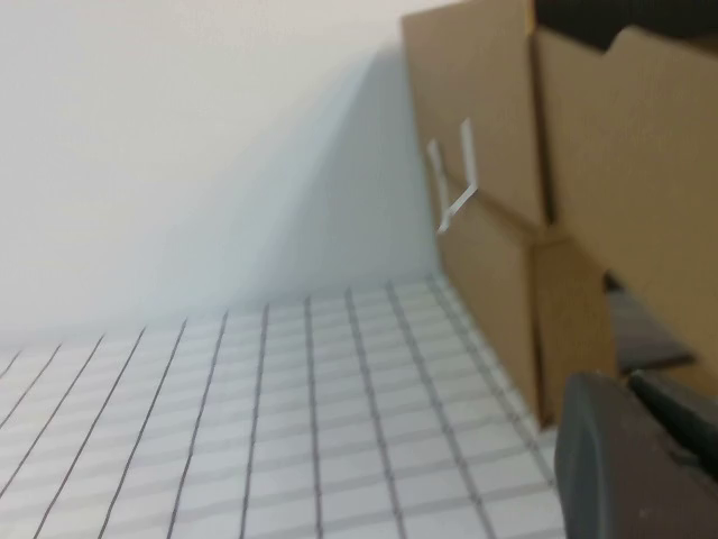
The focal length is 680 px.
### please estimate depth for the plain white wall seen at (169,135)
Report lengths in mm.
The camera is 664 mm from the plain white wall seen at (169,135).

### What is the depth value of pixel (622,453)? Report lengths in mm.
I'd estimate 89 mm.

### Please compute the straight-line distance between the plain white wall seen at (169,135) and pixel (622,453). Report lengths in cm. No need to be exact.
That's roughly 64 cm.

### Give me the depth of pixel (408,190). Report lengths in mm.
It's about 716 mm away.

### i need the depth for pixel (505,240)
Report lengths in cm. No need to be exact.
I'd say 44 cm.

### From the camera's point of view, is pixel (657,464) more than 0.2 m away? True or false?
False

